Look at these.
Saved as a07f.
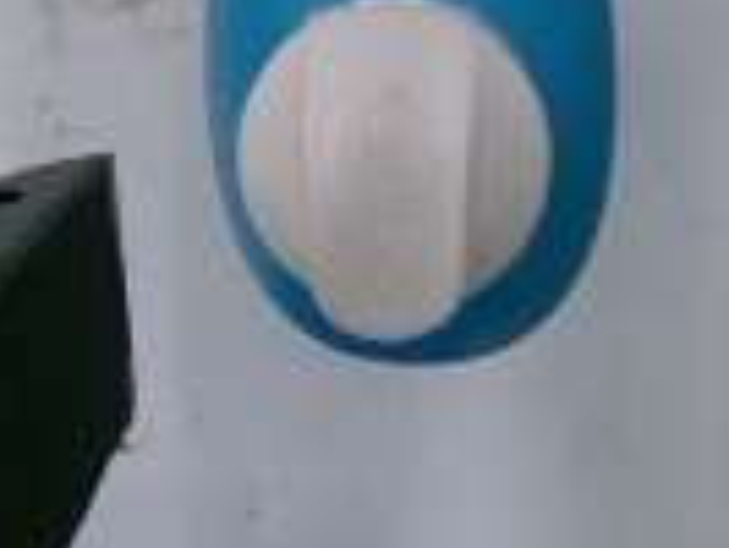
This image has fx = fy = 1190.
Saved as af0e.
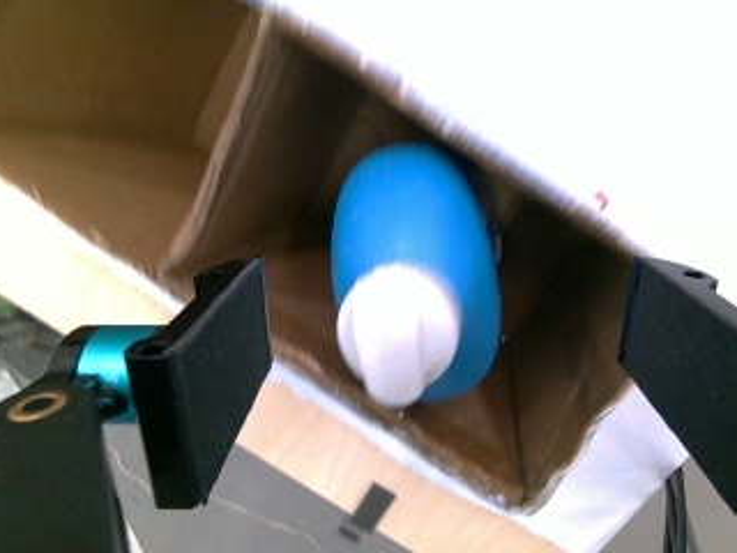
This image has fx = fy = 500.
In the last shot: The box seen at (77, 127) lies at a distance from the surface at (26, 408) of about 9in.
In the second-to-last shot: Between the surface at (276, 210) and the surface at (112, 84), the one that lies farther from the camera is the surface at (112, 84).
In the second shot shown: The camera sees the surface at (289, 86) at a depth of 7in.
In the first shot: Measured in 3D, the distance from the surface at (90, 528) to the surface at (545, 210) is 10in.
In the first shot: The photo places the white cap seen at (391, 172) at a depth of 4in.
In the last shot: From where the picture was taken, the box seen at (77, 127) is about 10in away.
